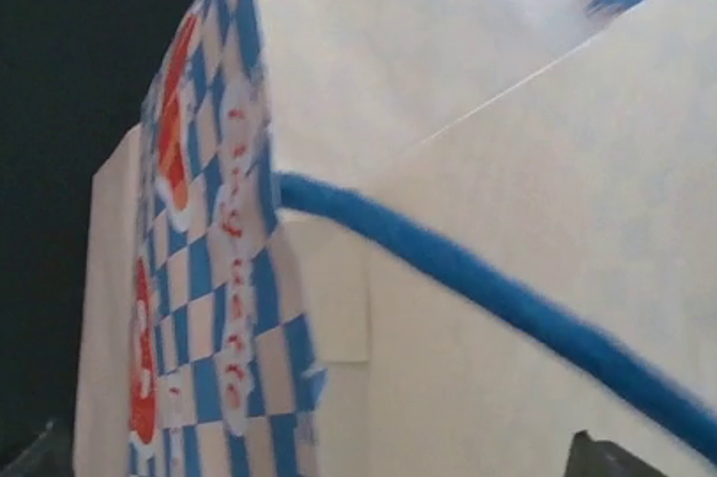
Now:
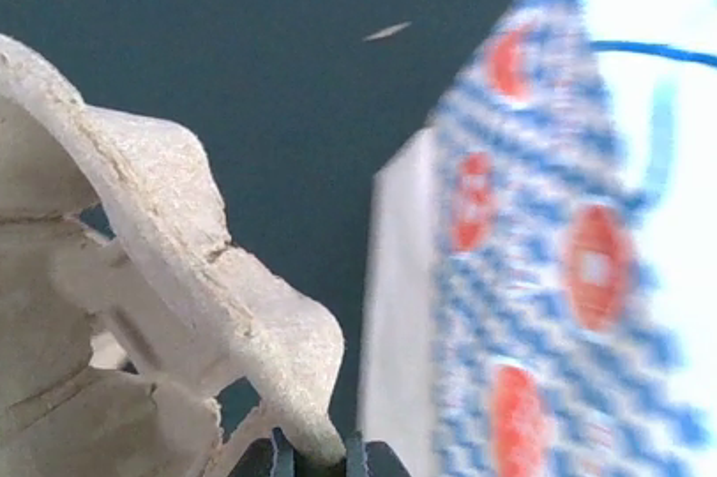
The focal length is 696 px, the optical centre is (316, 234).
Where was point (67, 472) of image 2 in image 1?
out of view
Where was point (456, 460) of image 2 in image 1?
out of view
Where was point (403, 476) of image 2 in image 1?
on the gripper
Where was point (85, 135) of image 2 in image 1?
out of view
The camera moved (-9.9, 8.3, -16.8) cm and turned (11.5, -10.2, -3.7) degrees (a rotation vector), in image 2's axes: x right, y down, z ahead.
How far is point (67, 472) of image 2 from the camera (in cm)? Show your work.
Same point in image 1: out of view, so can't triangulate
Depth ≈ 14.8 cm
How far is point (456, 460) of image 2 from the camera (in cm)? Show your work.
Same point in image 1: out of view, so can't triangulate
Depth ≈ 32.8 cm
